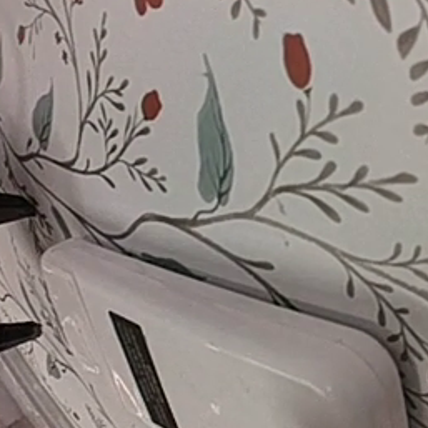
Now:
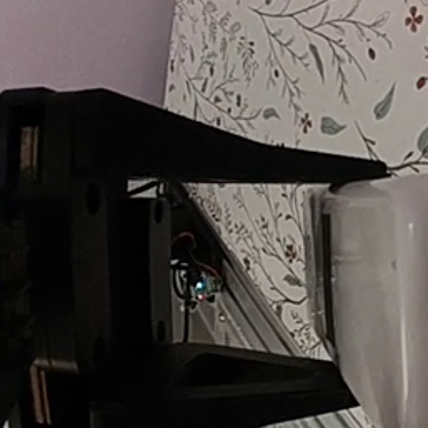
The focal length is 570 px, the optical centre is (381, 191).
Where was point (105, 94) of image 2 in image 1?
moved
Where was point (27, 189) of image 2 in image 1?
out of view
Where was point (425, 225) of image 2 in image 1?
moved
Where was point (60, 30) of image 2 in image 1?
out of view
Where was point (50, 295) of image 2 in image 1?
out of view
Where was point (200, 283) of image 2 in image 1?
out of view
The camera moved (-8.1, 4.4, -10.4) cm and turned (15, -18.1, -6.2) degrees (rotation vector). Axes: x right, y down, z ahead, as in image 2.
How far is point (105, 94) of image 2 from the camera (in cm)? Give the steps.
In image 1: it moved, so can't triangulate
Depth by eye ≈ 12.5 cm
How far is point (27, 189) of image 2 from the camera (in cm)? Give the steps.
In image 1: out of view, so can't triangulate
Depth by eye ≈ 12.2 cm
